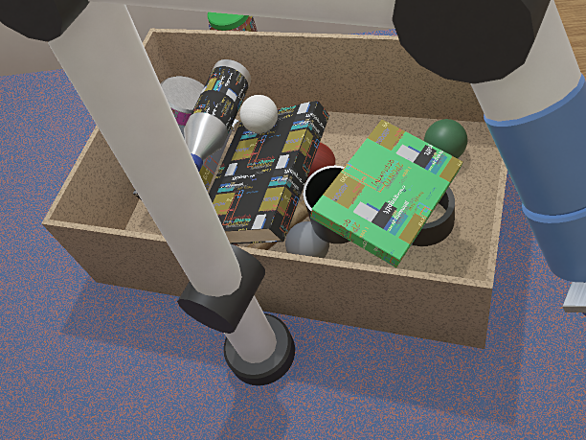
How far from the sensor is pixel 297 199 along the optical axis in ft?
2.92

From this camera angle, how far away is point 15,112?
1.30 metres

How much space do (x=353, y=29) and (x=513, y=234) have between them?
29.20 inches

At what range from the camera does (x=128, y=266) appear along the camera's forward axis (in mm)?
926

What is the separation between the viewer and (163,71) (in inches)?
44.20

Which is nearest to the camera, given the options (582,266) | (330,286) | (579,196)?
(579,196)

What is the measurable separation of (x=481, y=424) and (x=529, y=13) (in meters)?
0.61

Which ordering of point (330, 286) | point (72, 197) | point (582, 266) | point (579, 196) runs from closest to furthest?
point (579, 196) < point (582, 266) < point (330, 286) < point (72, 197)

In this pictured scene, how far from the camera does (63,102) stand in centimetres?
128.7

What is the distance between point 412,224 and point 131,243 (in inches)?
14.64

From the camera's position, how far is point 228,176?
3.164 ft

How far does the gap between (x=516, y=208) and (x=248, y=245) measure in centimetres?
40.5

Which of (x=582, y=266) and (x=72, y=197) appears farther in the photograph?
(x=72, y=197)

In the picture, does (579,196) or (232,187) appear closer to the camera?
(579,196)

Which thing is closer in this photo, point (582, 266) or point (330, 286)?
point (582, 266)

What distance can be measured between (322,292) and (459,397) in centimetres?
21.8

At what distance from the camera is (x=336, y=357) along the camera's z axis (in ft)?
2.86

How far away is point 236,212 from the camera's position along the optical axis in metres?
0.90

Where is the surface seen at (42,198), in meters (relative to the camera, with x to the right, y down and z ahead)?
(-0.449, -0.038, 1.147)

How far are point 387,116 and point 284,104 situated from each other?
0.608 feet

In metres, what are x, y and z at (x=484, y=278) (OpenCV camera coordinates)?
(0.267, 0.082, 0.889)

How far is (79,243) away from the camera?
2.974ft

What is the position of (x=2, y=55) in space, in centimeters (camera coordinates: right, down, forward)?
(-72.4, -41.1, 159.7)
